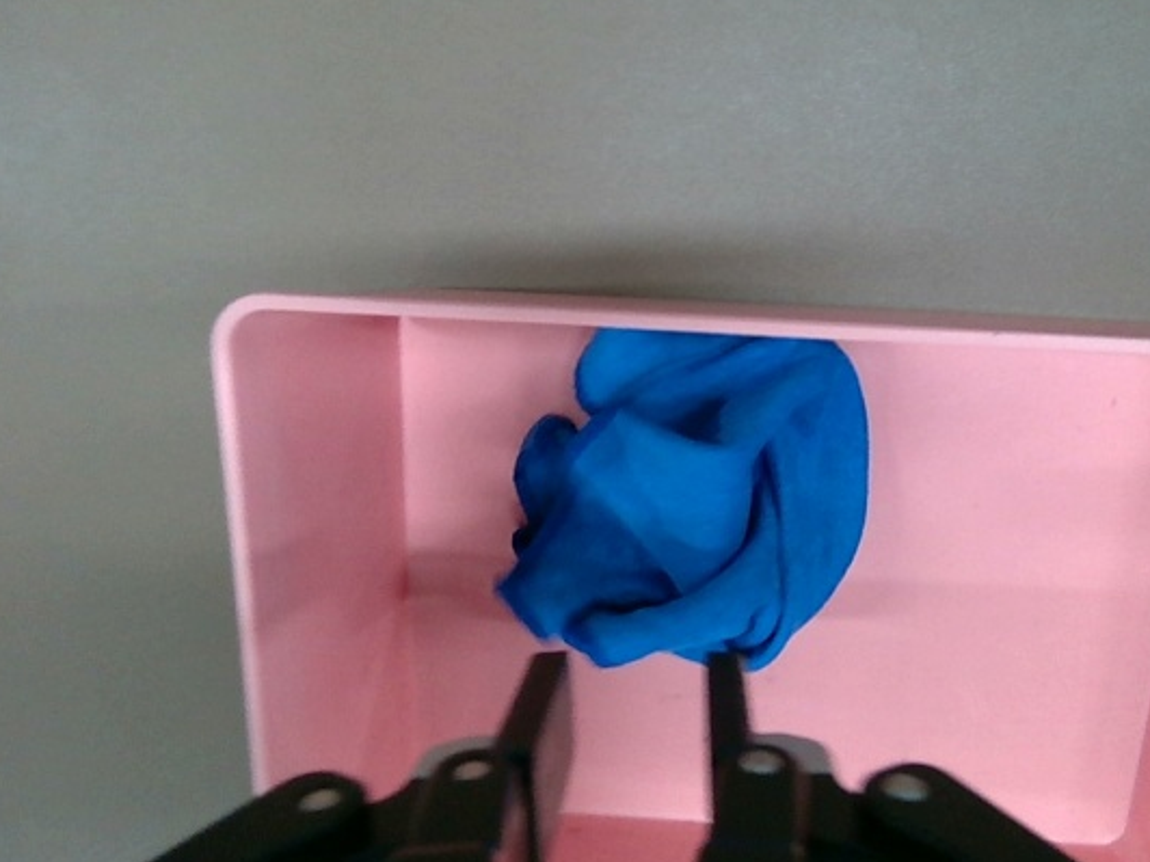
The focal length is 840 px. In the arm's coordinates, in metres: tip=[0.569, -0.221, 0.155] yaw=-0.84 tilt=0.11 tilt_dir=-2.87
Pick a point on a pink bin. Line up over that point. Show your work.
Pink bin: at (1101, 612)
Where the gripper would land: (671, 493)
Error right in the image ≈ 0.168 m
Error up in the image ≈ -0.064 m
Image right, in the arm's axes = (cos(yaw), sin(yaw)) = (cos(-0.84), sin(-0.84)) = (0.667, -0.745)
Image up, in the arm's axes = (-sin(yaw), cos(yaw)) = (0.745, 0.667)
Move = error right · image right + error up · image up = 0.168 · (0.667, -0.745) + (-0.064) · (0.745, 0.667) = (0.064, -0.168) m
Target = tip + move = (0.569, -0.221) + (0.064, -0.168) = (0.633, -0.389) m
Distance to move = √(0.064² + (-0.168)²) = 0.180 m
Lined up before moving (within 0.02 m)? 0.180 ≥ 0.02, so no
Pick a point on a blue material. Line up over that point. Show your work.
Blue material: at (692, 530)
Where the gripper would land: (671, 493)
Error right in the image ≈ 0.006 m
Error up in the image ≈ -0.012 m
Image right, in the arm's axes = (cos(yaw), sin(yaw)) = (cos(-0.84), sin(-0.84)) = (0.667, -0.745)
Image up, in the arm's axes = (-sin(yaw), cos(yaw)) = (0.745, 0.667)
Move = error right · image right + error up · image up = 0.006 · (0.667, -0.745) + (-0.012) · (0.745, 0.667) = (-0.005, -0.012) m
Target = tip + move = (0.569, -0.221) + (-0.005, -0.012) = (0.564, -0.233) m
Distance to move = √((-0.005)² + (-0.012)²) = 0.013 m
Lined up before moving (within 0.02 m)? 0.013 < 0.02, so yes
